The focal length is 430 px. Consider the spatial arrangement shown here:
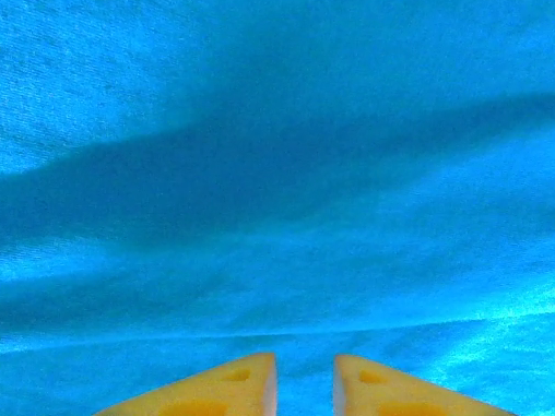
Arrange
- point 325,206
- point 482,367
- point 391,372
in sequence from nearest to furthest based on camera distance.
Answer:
1. point 391,372
2. point 325,206
3. point 482,367

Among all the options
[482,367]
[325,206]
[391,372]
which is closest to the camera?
[391,372]

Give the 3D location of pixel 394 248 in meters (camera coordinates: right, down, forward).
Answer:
(0.039, 0.013, 0.140)

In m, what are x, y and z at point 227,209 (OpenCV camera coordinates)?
(-0.015, 0.000, 0.128)

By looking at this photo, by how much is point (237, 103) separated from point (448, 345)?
11.3cm

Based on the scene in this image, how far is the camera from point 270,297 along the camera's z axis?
136 mm

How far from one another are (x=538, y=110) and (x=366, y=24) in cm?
6.6

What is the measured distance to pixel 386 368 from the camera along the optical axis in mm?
79

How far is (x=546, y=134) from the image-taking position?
140 mm

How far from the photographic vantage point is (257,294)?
0.135 meters

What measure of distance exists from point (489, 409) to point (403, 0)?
108 mm

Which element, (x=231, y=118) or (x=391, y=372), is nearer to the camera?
(x=391, y=372)

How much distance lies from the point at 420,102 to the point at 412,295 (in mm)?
64

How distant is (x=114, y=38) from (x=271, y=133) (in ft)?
0.156

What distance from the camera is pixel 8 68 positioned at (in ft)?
0.360

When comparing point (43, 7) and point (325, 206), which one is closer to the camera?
point (43, 7)

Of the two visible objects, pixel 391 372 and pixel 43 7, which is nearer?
pixel 391 372

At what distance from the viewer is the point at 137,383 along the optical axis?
0.136 meters

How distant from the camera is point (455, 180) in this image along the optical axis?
0.138 metres

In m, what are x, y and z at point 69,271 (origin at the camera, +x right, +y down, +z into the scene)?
(-0.060, 0.018, 0.126)

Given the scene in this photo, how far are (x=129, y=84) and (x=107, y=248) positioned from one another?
4.7 centimetres

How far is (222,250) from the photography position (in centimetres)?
13.1

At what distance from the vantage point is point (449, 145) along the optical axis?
135mm
